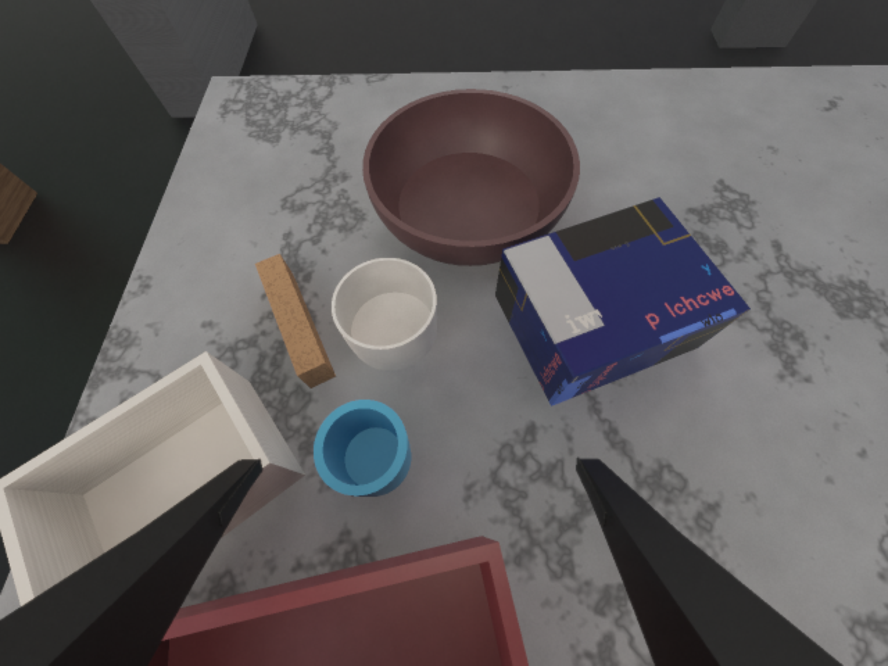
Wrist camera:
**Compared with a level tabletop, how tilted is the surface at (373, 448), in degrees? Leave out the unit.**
0

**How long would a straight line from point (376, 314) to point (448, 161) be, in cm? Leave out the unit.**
12.7

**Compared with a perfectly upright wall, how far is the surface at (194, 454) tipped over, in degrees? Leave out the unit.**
90

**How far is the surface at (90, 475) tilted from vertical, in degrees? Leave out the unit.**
0

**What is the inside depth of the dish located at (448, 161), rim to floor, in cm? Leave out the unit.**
3.5

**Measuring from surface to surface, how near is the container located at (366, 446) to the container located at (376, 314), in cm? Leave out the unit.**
2.5

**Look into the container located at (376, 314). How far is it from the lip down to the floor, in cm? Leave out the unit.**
3.1

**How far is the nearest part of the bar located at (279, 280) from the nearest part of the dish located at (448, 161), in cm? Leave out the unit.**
6.0

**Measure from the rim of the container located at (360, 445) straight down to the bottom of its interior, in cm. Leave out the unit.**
3.2

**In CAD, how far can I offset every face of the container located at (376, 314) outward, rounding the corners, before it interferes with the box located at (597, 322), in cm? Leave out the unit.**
3.7

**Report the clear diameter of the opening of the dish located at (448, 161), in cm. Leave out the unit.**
11.9

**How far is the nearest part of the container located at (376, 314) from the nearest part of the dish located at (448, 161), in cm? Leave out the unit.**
1.3

